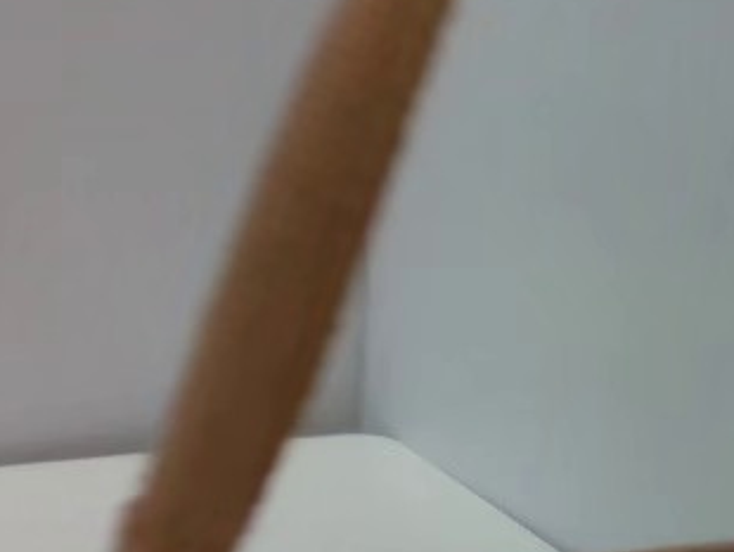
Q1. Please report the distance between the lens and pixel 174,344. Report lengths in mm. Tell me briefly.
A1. It's roughly 826 mm from the lens.

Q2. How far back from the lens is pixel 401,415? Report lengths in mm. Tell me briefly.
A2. It's about 879 mm away.

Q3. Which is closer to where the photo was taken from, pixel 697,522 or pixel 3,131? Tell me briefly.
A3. Pixel 697,522.

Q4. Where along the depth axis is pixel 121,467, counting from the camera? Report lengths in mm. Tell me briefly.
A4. About 799 mm from the camera.

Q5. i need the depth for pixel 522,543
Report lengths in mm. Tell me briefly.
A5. Close to 708 mm.

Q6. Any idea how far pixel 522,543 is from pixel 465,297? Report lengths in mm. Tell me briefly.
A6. About 147 mm, straight-line.

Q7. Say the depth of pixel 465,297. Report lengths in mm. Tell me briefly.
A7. Depth: 787 mm.

